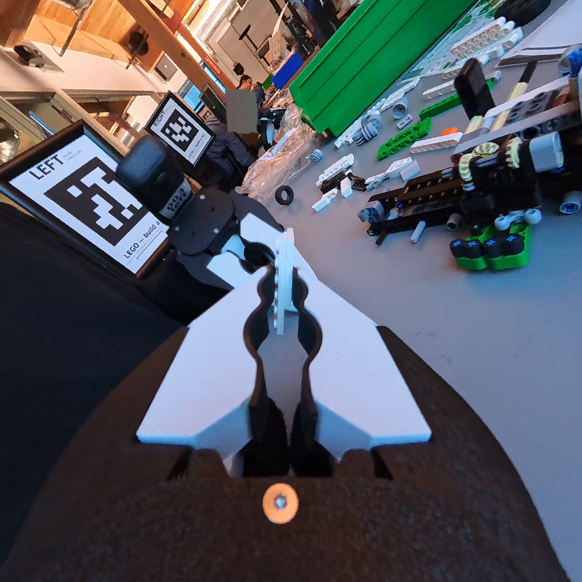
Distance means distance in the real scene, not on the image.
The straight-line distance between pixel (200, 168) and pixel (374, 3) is 260.8 cm.
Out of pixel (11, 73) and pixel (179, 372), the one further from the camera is pixel (11, 73).
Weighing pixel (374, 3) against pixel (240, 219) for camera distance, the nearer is pixel (240, 219).
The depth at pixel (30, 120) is 258.3 cm.
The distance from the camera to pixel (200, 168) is 273.9 cm.
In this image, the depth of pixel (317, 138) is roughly 61.8 cm.
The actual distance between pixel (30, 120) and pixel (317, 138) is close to 327.7 cm.
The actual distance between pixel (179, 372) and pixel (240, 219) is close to 22.5 cm.
